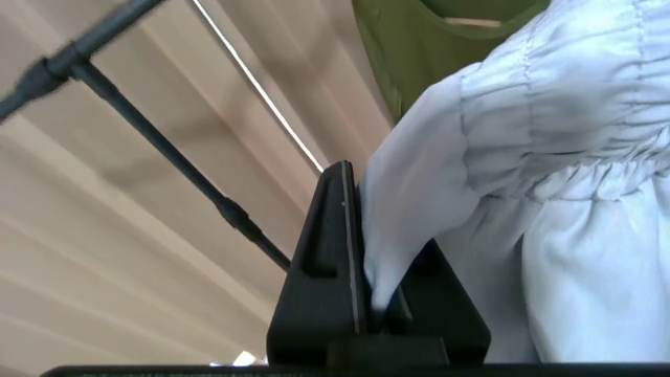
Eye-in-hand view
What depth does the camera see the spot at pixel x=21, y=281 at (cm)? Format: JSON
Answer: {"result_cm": 80}
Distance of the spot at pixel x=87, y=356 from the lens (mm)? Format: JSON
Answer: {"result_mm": 1041}
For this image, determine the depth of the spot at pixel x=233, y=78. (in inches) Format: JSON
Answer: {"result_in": 25}
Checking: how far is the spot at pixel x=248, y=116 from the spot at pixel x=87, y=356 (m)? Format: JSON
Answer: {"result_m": 0.96}
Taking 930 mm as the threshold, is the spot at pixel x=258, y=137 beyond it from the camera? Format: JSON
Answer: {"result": false}
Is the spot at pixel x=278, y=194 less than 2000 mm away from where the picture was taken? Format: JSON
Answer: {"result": true}
